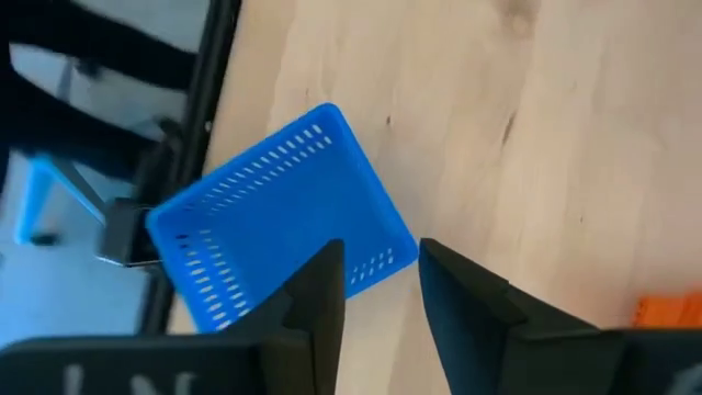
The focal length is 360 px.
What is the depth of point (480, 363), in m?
0.067
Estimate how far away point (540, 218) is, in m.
0.253
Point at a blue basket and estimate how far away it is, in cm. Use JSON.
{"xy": [296, 195], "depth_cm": 28.3}
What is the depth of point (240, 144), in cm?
29.8
